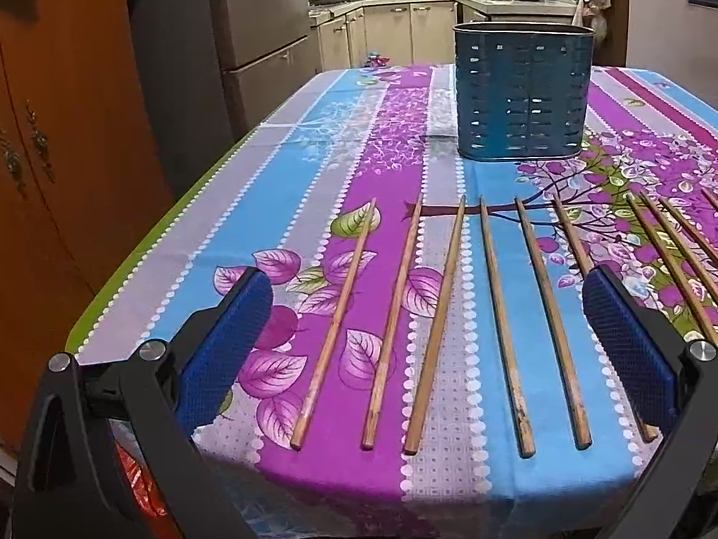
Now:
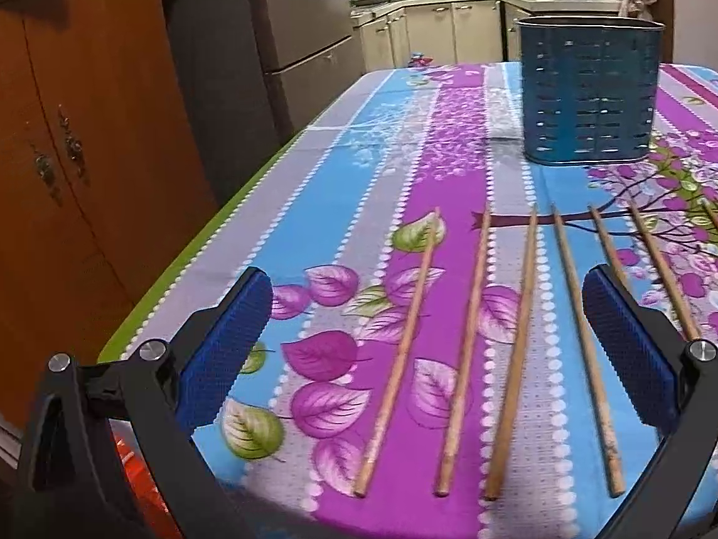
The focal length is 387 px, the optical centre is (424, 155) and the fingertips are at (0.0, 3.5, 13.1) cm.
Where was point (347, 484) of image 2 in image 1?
[285, 438]
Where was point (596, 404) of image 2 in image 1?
[507, 371]
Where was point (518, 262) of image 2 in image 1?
[444, 247]
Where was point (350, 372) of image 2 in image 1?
[290, 341]
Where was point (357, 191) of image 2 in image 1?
[303, 184]
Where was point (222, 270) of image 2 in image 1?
[176, 255]
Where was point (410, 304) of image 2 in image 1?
[344, 283]
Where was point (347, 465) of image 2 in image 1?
[286, 421]
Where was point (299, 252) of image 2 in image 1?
[248, 238]
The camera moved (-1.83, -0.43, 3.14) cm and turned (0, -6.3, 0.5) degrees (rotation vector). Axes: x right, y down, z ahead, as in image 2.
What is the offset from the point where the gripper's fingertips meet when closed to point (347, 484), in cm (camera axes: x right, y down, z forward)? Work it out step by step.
Match in image 1: (285, 438)
Lens distortion: too large to triangulate
Depth by eye ~ 13.0 cm
Right of the camera ~ -3.7 cm
Down from the camera ~ 15.5 cm
From the fingertips = (right, down, depth) - fingertips = (-3.7, 15.5, 13.0) - (0.0, 3.5, 13.1) = (-3.7, 12.0, -0.1) cm
Would closing now pinch that exact spot? no
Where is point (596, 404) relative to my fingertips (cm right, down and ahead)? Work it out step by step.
Match in image 1: (507, 371)
Lens distortion: too large to triangulate
Depth by eye ~ 15.2 cm
Right of the camera ~ 8.7 cm
Down from the camera ~ 12.6 cm
From the fingertips = (right, down, depth) - fingertips = (8.7, 12.6, 15.2) - (0.0, 3.5, 13.1) = (8.7, 9.1, 2.1) cm
Would closing now pinch that exact spot? no
